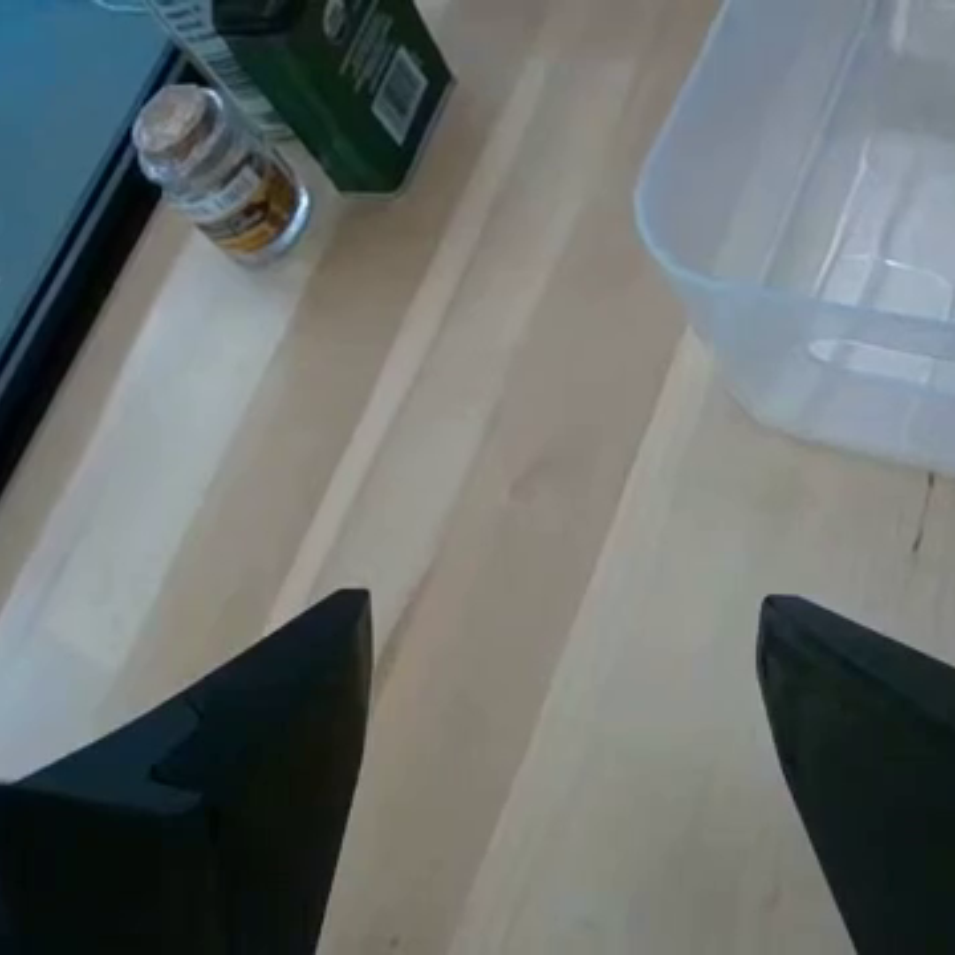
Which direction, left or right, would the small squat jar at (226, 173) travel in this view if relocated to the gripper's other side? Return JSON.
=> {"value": "right"}
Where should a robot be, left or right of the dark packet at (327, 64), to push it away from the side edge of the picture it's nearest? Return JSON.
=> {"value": "left"}
